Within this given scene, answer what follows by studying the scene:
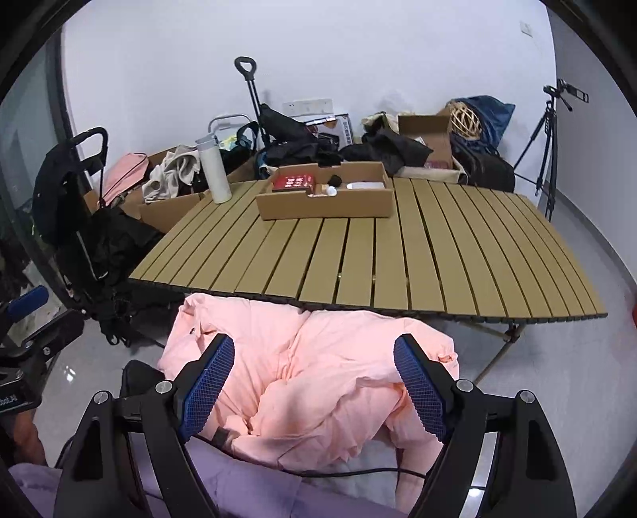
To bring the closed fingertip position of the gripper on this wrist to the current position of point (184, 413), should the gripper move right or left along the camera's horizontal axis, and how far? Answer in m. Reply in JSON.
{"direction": "left", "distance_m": 0.044}

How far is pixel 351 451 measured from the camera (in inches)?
6.40

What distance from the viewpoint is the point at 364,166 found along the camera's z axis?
0.64 metres

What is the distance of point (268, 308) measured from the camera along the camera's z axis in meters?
0.37

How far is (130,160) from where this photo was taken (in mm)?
1084

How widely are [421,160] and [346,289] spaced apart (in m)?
0.56

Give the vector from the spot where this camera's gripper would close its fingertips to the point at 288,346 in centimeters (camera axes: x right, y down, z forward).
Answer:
(-3.8, 7.1, 20.7)

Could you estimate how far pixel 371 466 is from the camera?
0.18 meters

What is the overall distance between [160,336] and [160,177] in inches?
26.94

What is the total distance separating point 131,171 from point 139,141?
37.1cm

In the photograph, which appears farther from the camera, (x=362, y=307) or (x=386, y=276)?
(x=386, y=276)

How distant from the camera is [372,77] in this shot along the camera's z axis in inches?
34.07

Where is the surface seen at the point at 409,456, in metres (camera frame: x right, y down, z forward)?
(0.095, 0.183, 0.178)

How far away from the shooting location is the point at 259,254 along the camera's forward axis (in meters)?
0.48

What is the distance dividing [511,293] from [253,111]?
52.31 inches

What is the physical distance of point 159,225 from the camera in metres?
0.90

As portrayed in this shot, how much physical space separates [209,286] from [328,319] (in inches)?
9.31

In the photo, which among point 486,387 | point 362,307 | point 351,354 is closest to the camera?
point 351,354

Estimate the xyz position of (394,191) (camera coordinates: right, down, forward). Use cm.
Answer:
(22.6, -22.2, 63.8)

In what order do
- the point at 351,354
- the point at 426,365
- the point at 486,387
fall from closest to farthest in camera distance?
the point at 426,365
the point at 351,354
the point at 486,387

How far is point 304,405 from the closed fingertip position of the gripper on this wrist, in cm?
8.0

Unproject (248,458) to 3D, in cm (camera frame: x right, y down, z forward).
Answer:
(-5.9, 17.0, 16.9)

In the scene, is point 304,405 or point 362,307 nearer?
point 304,405

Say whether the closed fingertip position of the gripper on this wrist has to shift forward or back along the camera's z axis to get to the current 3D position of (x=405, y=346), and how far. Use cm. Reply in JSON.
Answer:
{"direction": "back", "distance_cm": 3.0}

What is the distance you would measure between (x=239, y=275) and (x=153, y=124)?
1497mm

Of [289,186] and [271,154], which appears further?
[271,154]

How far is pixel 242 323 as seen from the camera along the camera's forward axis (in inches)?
13.25
